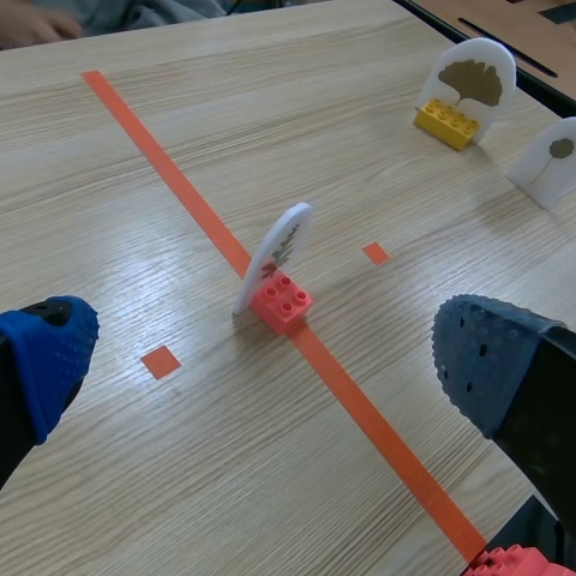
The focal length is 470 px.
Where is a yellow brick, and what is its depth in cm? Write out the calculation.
Location: (438, 119)
Opposite edges: (420, 108), (470, 138)
Span in the image = √((470 − 420)² + (138 − 108)²) = 58 px
Physical span ≈ 6.5 cm
Depth = focal length × physical span ÷ span in the image = 470 × 6.5 ÷ 58 = 52.7 cm
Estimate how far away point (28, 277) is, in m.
0.34
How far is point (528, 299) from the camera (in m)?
0.42
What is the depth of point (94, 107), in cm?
46.0
